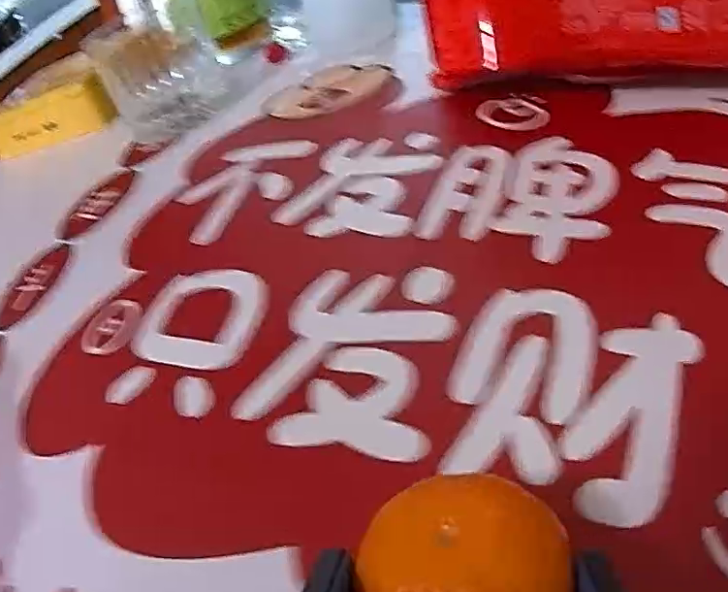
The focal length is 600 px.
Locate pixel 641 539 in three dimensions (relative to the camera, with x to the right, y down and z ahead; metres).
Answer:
(0.068, 0.059, 0.126)

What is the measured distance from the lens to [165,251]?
277 mm

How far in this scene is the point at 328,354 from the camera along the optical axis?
19.9 centimetres

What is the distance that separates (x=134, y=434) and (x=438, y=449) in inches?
4.43

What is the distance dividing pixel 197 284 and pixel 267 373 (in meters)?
0.07

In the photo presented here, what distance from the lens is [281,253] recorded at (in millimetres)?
245

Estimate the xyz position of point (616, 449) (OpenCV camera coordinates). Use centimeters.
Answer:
(6.8, 4.0, 14.6)

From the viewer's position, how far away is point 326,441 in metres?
0.17

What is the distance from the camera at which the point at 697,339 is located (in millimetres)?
162

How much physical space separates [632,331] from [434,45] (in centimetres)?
19.6

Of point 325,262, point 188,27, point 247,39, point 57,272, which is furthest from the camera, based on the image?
point 247,39

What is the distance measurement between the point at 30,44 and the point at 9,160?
38.32 inches

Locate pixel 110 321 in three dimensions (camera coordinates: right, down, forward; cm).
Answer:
(-11.5, 0.7, 25.2)

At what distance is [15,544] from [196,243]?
15.4 centimetres

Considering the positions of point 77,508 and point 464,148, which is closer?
point 77,508

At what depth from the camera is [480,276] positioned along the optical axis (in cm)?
20.5

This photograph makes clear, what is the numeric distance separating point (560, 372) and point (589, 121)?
15.0 centimetres

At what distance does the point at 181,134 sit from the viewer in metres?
0.37

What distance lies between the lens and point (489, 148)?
0.858ft

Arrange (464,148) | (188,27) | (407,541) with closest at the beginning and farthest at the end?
1. (407,541)
2. (464,148)
3. (188,27)

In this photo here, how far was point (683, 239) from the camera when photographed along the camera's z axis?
0.633 ft

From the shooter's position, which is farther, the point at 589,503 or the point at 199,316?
the point at 199,316
